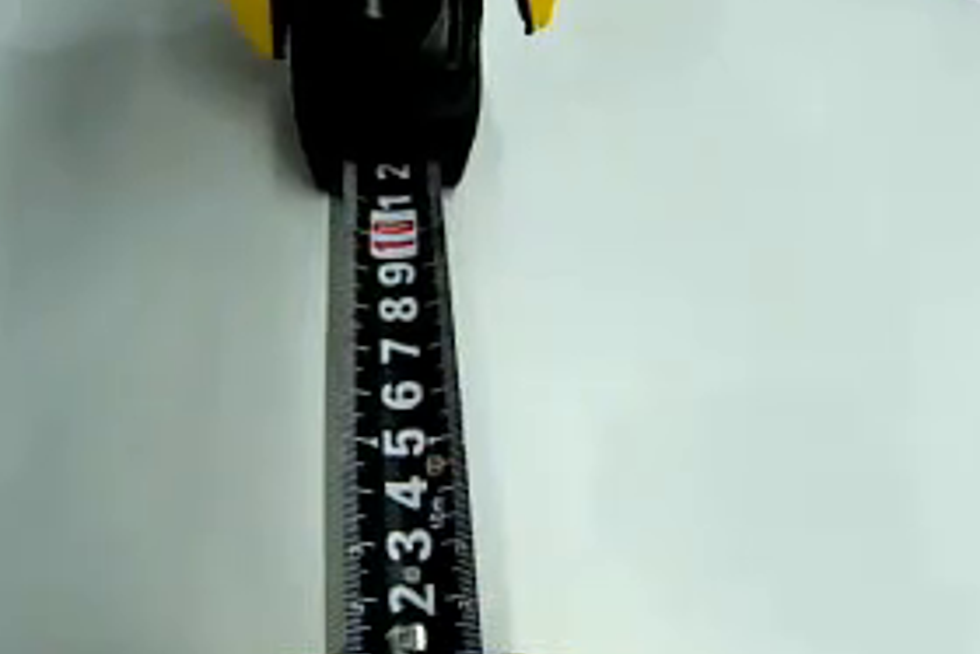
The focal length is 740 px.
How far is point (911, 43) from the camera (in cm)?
23.1
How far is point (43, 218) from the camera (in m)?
0.18
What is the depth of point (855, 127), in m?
0.20
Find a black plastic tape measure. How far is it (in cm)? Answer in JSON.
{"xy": [407, 529], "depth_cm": 12.9}
